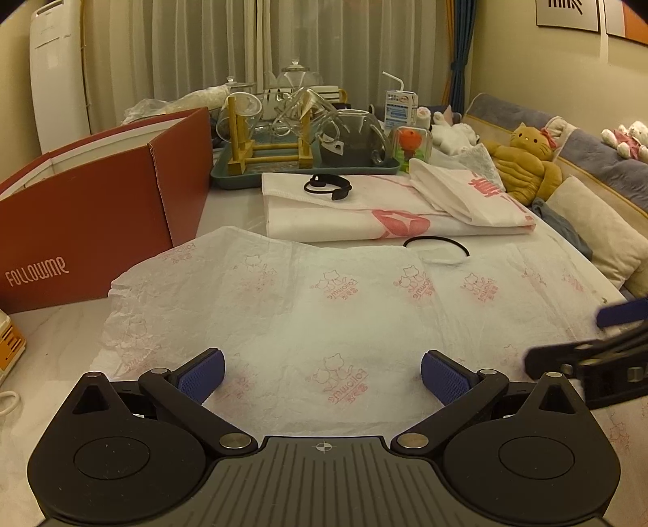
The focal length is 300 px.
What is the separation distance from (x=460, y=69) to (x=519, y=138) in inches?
40.11

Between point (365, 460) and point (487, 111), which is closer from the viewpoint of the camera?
point (365, 460)

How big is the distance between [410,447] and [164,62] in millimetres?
2107

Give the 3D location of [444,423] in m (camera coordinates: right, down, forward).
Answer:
(0.031, 0.036, 0.067)

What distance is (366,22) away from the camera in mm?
1399

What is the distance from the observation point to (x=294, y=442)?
6.2 cm

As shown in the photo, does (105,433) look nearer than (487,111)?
Yes

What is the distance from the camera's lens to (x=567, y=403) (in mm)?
63

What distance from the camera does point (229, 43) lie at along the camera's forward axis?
1331mm

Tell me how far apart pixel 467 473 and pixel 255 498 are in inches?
1.66

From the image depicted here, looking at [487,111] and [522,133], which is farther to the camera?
[487,111]

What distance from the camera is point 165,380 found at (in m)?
0.084

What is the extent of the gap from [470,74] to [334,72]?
3.211 ft

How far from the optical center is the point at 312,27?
4.571 ft

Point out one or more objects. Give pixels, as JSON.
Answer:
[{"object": "shopping bag", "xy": [344, 292]}, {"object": "red box", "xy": [85, 219]}]

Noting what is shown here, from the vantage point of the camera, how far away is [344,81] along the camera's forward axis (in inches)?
65.78

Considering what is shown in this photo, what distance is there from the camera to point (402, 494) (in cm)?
4.6

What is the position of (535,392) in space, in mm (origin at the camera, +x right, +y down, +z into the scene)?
(63, 33, 71)
